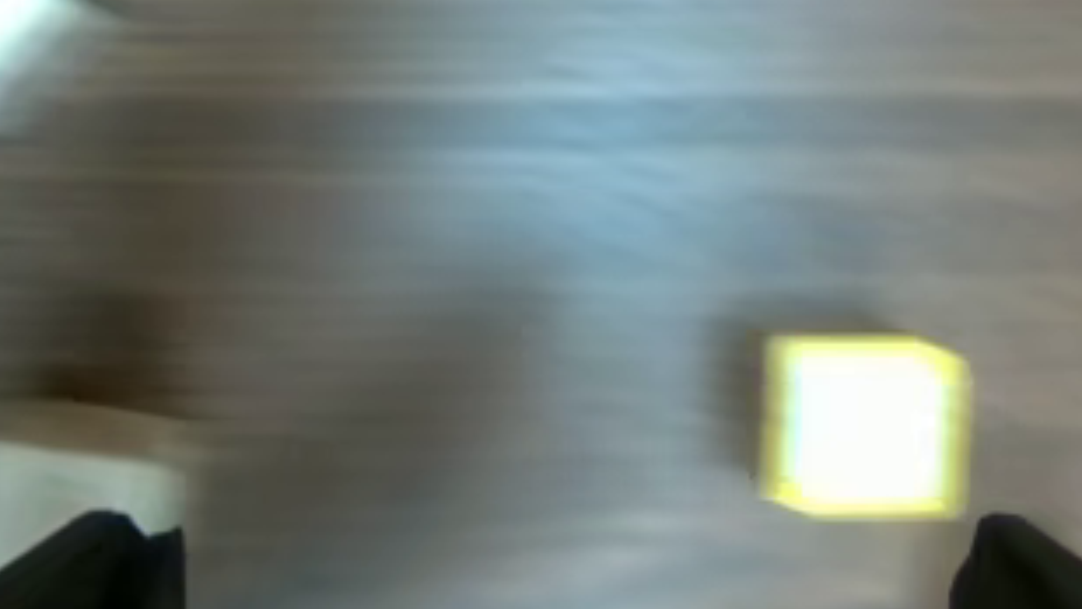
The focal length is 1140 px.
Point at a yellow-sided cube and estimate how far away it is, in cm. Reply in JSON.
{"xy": [866, 397], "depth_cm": 20.2}
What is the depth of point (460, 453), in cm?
22.6
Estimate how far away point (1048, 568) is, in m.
0.078
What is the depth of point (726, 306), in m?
0.231
